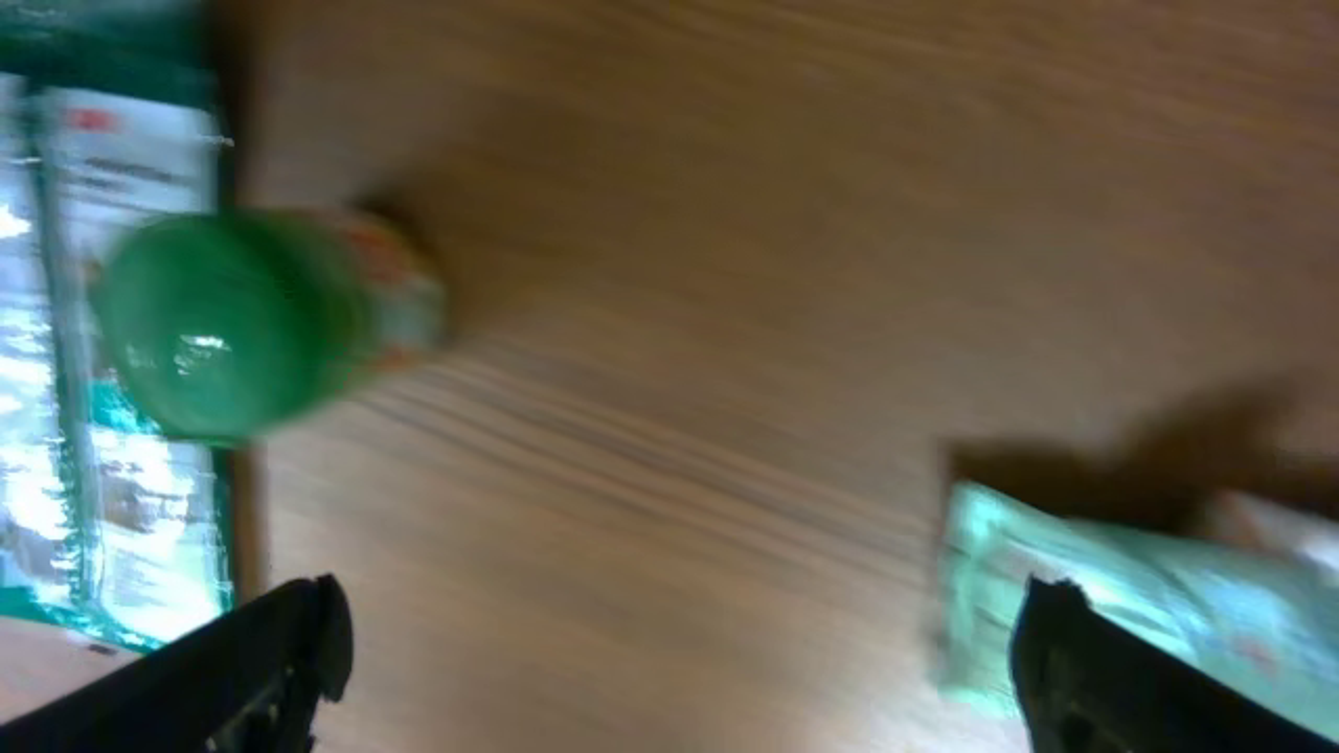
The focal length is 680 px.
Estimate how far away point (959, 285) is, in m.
0.222
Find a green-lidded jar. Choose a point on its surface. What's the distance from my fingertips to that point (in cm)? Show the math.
Where the fingertips would meet: pixel (662, 623), depth ≈ 9.5 cm
Green-lidded jar: pixel (262, 306), depth ≈ 18.2 cm
Ahead = object depth − fingertip depth = 18.2 − 9.5 = 8.7 cm
Right of the fingertips ≈ -10.8 cm
Down from the fingertips ≈ -5.3 cm
Straight-line distance = √(ahead² + right² + down²) = √(8.7² + (-10.8)² + (-5.3)²) = 14.8 cm
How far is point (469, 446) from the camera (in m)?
0.275
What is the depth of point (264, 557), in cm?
31.3
